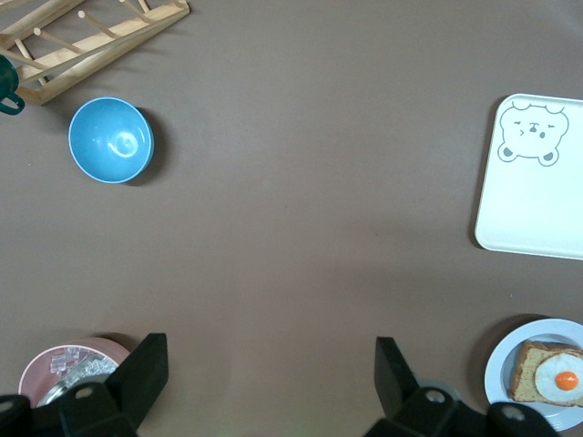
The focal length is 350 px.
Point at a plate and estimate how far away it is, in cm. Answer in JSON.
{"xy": [547, 330], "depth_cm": 61.3}
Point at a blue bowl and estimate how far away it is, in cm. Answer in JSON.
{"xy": [110, 134], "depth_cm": 59.5}
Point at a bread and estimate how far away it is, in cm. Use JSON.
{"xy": [535, 352], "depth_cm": 60.1}
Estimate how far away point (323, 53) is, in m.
0.584
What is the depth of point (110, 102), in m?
0.563
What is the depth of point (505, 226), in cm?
61.7
